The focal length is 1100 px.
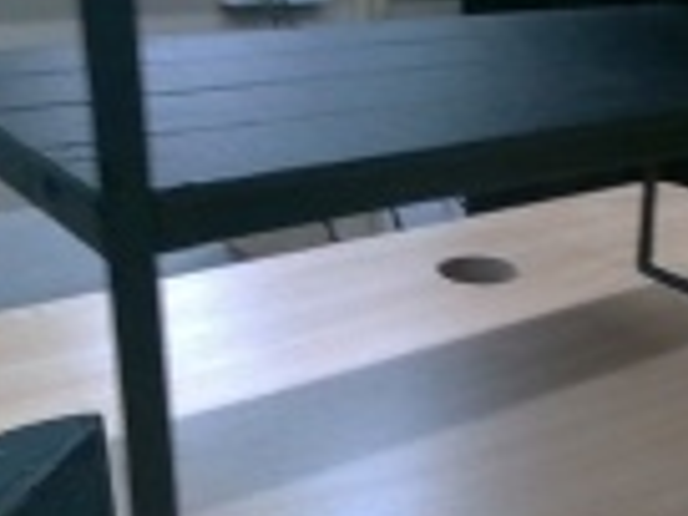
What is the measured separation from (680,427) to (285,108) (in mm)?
270

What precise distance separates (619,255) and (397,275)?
0.156 m

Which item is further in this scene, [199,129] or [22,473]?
[199,129]

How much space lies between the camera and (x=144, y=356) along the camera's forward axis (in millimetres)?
270

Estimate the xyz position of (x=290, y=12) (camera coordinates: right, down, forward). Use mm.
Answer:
(-76, -393, 1874)

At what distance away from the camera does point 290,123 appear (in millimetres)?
324

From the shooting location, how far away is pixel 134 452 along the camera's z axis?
27.9 cm

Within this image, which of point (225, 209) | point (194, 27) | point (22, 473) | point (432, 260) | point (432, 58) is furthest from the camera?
point (194, 27)

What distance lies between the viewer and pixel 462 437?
496mm

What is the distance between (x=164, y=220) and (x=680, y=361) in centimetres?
38.2

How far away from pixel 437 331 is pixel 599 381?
0.338ft

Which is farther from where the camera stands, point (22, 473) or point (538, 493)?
point (538, 493)

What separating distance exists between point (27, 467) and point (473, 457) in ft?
1.346

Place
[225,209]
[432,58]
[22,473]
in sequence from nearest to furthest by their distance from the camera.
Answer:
[22,473]
[225,209]
[432,58]

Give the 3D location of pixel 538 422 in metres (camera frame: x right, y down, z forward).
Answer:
(0.093, 0.078, 0.511)

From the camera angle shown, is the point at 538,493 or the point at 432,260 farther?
the point at 432,260

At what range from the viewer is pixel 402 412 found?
522mm

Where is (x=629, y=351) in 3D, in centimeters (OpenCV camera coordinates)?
(15.5, 5.0, 58.2)

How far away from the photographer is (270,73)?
1.310ft

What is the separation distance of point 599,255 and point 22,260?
1.351 m

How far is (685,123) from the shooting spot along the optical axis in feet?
1.199

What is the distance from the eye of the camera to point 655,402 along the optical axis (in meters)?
0.527

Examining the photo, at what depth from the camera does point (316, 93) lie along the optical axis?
1.196 ft
